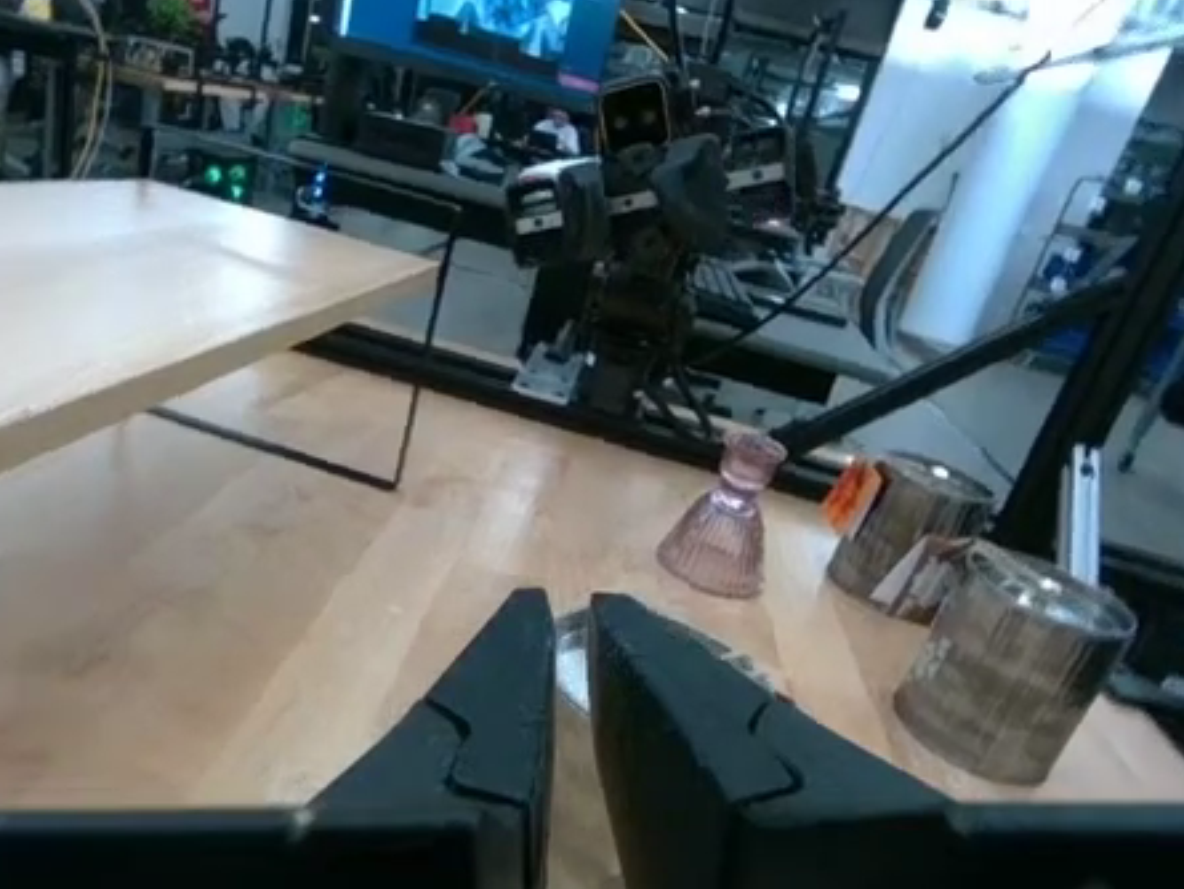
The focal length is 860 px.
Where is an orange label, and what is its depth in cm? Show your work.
Location: (852, 496)
Edge pixels: (831, 526), (871, 466)
Apparent size = √((871 − 831)² + (526 − 466)²) = 72 px
Physical size ≈ 4.9 cm
Depth = focal length × physical size ÷ apparent size = 860 × 4.9 ÷ 72 = 58.5 cm
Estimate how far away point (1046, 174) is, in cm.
409.5
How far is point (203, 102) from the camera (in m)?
4.011
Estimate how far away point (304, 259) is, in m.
0.419
